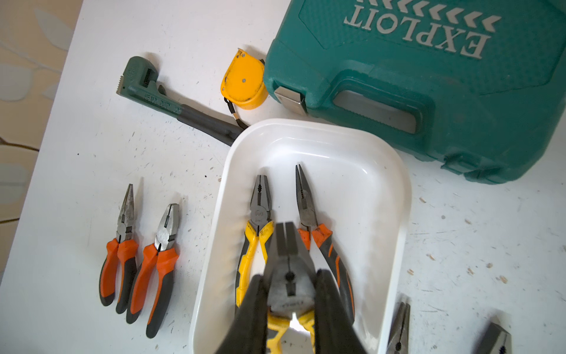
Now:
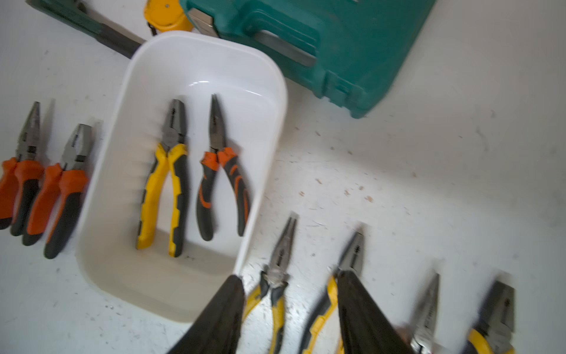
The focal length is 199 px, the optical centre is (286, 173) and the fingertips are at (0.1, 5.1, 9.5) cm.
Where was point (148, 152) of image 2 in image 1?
[239, 232]
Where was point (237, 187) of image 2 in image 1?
[338, 271]
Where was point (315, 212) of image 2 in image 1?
[430, 294]
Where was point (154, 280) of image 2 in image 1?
out of view
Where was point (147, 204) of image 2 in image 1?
[241, 288]
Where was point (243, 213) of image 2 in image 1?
[350, 301]
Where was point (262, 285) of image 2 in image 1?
out of view
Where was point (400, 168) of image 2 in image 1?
[543, 241]
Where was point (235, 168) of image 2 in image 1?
[332, 248]
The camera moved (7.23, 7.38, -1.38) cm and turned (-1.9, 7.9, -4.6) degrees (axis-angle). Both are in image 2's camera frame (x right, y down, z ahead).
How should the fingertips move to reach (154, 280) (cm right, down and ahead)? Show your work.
Same point in image 1: out of view, so can't triangulate
Depth by eye ~ 20.8 cm
Right of the camera ~ -13.9 cm
Down from the camera ~ 10.6 cm
Offset = (right, down, depth) - fingertips = (-13.9, 10.6, 20.8) - (0.1, 5.1, 9.5) = (-14.0, 5.5, 11.3) cm
Between the fingers? no
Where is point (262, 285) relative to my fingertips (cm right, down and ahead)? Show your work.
Same point in image 1: out of view, so can't triangulate
Depth by eye ~ 22.4 cm
Right of the camera ~ -2.7 cm
Down from the camera ~ 11.8 cm
Offset = (right, down, depth) - fingertips = (-2.7, 11.8, 22.4) - (0.1, 5.1, 9.5) = (-2.8, 6.7, 12.9) cm
Between the fingers? no
